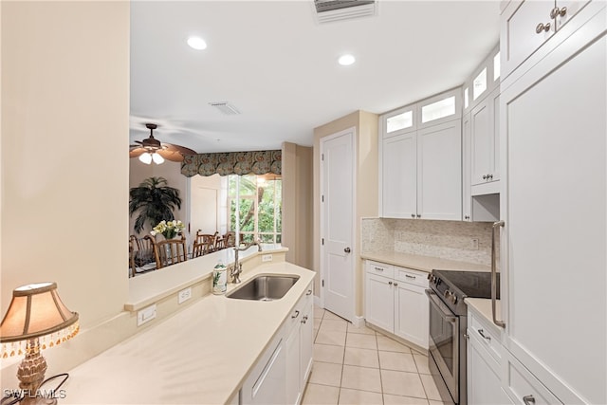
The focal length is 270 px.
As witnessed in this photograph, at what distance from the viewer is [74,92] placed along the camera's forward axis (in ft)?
3.34

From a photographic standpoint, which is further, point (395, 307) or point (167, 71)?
point (395, 307)

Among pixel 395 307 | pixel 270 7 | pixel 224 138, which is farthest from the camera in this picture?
pixel 224 138

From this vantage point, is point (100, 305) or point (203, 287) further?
point (203, 287)

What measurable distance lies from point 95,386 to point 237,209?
566 centimetres

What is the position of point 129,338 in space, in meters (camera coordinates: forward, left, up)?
(1.22, 0.79, -0.61)

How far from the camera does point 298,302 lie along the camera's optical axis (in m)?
1.77

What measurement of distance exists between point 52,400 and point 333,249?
3130 millimetres

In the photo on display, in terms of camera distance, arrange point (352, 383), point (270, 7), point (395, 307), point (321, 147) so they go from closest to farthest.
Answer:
point (270, 7), point (352, 383), point (395, 307), point (321, 147)

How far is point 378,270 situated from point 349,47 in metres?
2.27

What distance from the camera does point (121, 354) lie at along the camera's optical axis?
3.56 feet

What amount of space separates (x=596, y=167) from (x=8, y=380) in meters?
1.81

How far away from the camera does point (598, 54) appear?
2.46ft

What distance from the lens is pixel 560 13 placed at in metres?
0.90

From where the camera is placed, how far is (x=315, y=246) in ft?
13.3

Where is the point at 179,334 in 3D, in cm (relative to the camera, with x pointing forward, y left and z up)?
(126, 58, -62)

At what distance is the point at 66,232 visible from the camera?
3.26 ft

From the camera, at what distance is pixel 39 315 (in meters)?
0.74

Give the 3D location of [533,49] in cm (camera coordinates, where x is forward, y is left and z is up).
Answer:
(105, -89, 59)

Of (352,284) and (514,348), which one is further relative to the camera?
(352,284)

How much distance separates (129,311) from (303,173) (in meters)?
4.13

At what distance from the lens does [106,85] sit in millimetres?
1146

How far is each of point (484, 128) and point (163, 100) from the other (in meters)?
3.20
